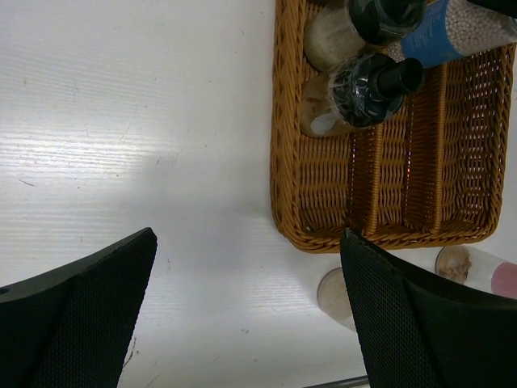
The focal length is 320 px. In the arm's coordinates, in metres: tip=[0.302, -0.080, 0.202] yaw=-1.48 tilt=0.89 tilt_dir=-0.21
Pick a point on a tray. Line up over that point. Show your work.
Tray: pixel (279, 162)
Where the gripper would land: (190, 204)
Error right in the image ≈ 0.085 m
Error up in the image ≈ 0.044 m
Image right, in the arm's axes = (cos(yaw), sin(yaw)) = (cos(-1.48), sin(-1.48)) = (0.091, -0.996)
Image up, in the arm's axes = (-sin(yaw), cos(yaw)) = (0.996, 0.091)
Move = error right * image right + error up * image up = 0.085 * (0.091, -0.996) + 0.044 * (0.996, 0.091) = (0.052, -0.081) m
Goal = tip + move = (0.302, -0.080) + (0.052, -0.081) = (0.354, -0.161) m
Distance to move = sqrt(0.052^2 + (-0.081)^2) = 0.096 m
Lined up to begin with (within 0.02 m)? 0.096 >= 0.02, so no
